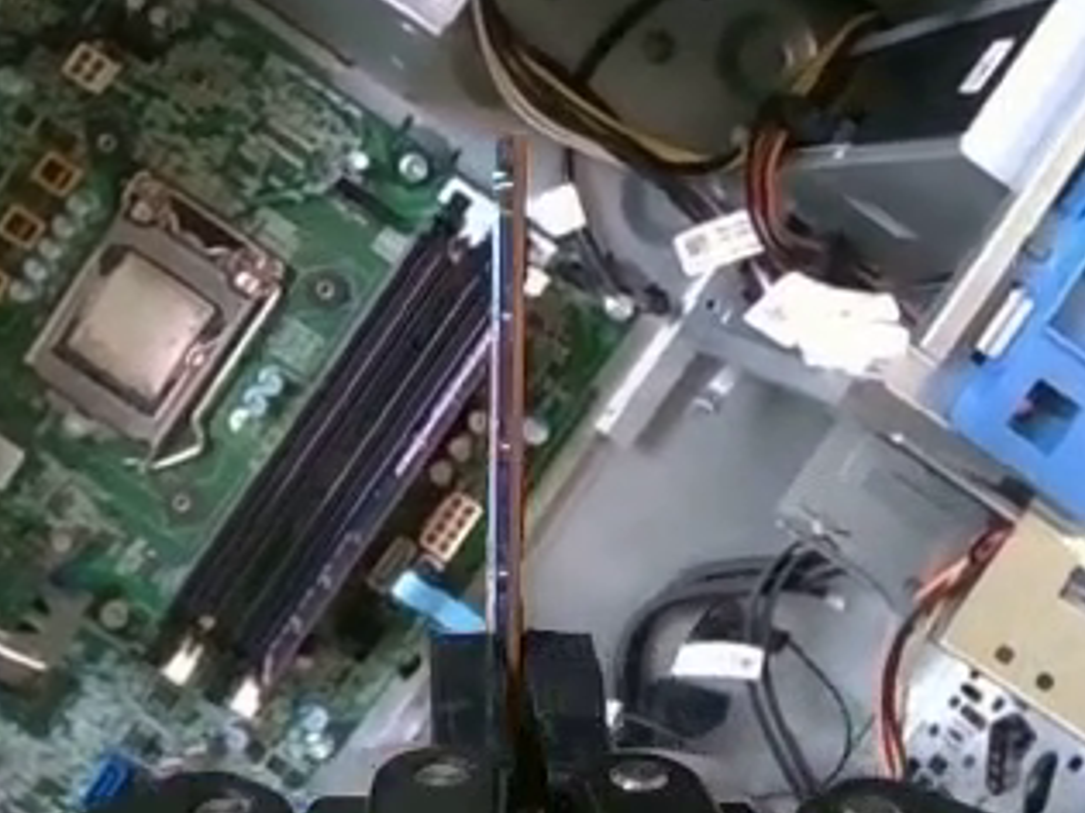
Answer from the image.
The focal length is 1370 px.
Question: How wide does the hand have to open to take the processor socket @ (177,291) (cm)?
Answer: Approx. 5.0cm

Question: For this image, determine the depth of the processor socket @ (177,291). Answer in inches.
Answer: Approx. 15.3in

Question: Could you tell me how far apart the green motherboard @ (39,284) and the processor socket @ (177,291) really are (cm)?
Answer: Approx. 4.0cm

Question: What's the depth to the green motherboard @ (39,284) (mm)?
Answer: Approx. 391mm

